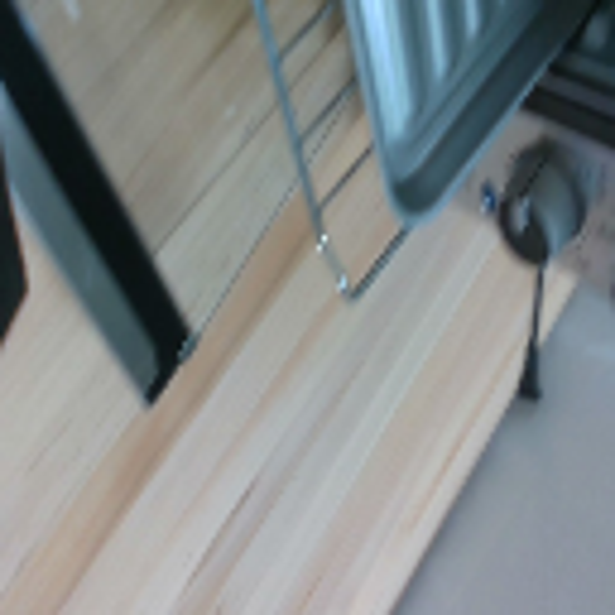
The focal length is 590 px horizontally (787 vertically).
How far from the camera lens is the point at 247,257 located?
0.335 meters

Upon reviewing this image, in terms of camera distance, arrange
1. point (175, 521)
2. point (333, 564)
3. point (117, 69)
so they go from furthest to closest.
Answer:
point (333, 564)
point (175, 521)
point (117, 69)

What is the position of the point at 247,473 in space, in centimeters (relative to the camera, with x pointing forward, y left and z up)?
(39.5, 4.0, -8.3)

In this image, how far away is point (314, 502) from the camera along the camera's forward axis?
464 mm

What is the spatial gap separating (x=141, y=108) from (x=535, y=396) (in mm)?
587

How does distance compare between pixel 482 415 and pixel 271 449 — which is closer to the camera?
pixel 271 449

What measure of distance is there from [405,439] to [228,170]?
1.000 feet

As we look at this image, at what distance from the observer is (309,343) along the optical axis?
39.9 centimetres

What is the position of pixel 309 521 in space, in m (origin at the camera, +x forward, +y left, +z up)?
(0.467, -0.001, -0.127)

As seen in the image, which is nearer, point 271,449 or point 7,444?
point 7,444

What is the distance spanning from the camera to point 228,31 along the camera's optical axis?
28.1cm

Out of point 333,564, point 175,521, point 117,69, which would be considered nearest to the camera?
point 117,69

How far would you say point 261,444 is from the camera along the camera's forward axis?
39.7cm

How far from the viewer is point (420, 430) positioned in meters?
0.554

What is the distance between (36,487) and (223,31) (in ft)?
0.609

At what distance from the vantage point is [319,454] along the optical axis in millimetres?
449

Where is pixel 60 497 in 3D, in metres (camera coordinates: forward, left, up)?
(0.299, 0.124, -0.072)

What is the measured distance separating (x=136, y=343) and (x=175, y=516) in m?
0.125

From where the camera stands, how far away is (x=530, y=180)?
274 mm

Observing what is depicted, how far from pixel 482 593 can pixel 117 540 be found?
44.4 cm

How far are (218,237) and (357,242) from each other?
119mm

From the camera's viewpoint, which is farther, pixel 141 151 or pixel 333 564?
pixel 333 564

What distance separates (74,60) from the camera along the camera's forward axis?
0.783 feet
